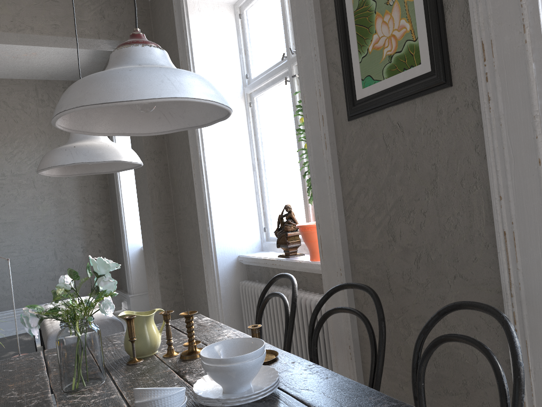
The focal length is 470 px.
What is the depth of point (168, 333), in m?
1.710
